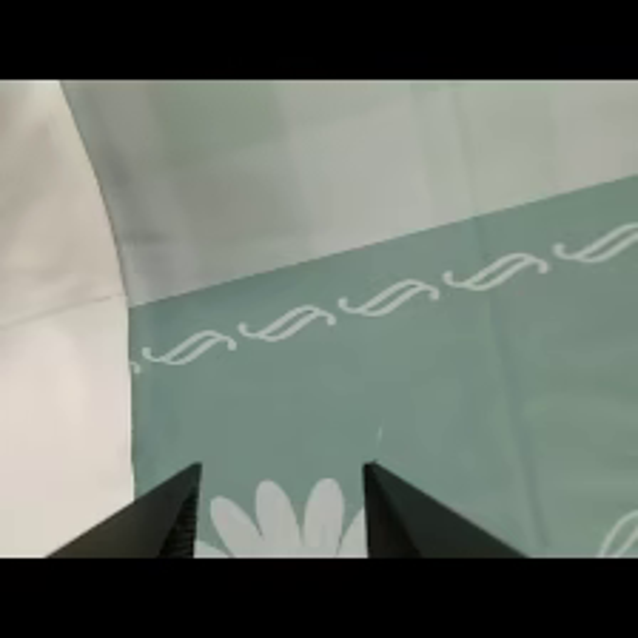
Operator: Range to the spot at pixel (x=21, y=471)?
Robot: 10.2 inches.
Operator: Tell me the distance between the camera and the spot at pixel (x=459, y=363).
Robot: 9.3 inches.
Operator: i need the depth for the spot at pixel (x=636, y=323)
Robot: 9.0 inches.
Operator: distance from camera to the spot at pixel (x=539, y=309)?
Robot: 9.1 inches.
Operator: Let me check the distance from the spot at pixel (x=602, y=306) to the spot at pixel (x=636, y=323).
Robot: 0.5 inches.
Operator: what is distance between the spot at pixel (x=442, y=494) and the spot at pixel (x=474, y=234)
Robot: 3.8 inches.
